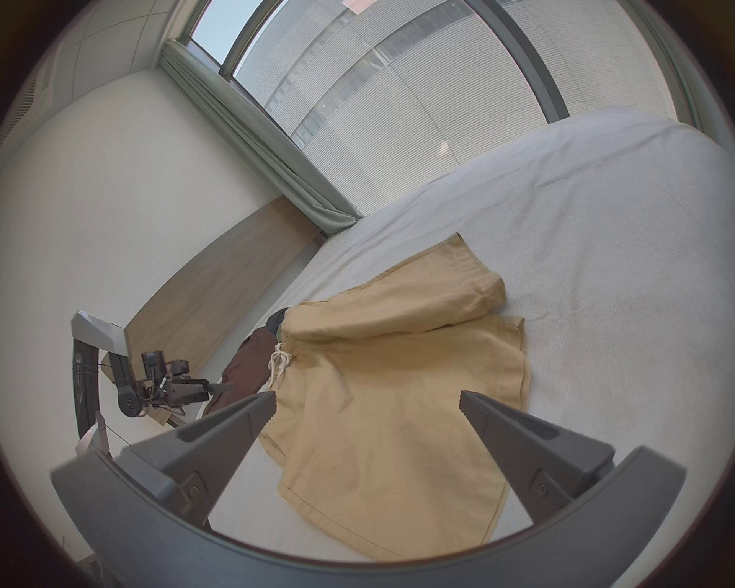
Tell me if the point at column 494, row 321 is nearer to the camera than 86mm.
No.
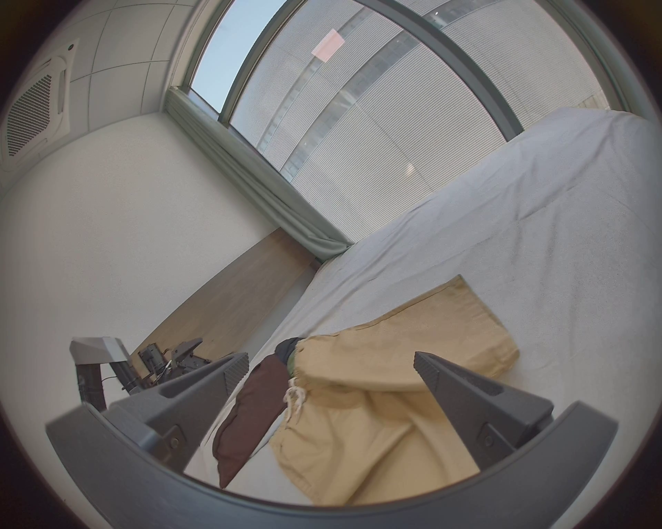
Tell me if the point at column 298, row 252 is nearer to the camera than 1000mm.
No.
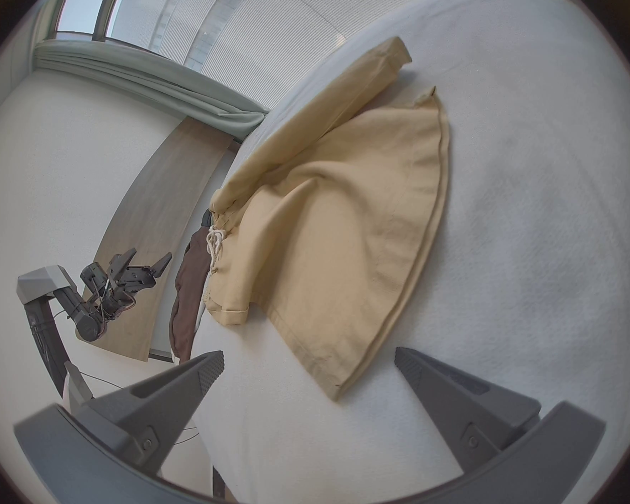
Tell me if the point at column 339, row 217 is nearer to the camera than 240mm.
Yes.
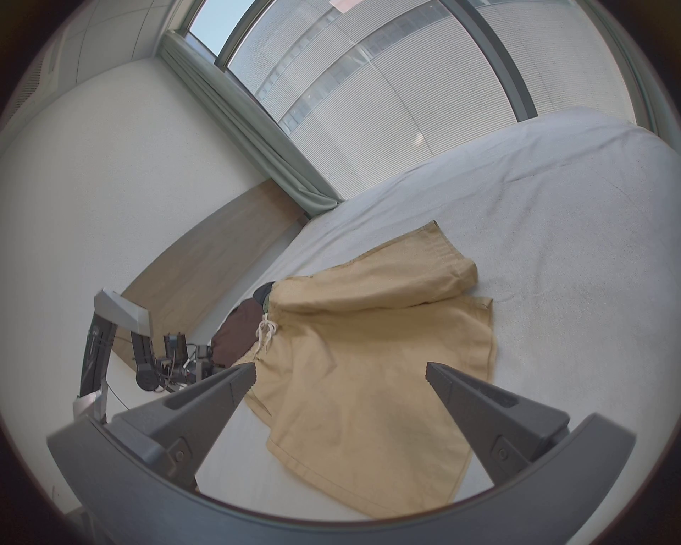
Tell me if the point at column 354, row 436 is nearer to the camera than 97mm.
No.
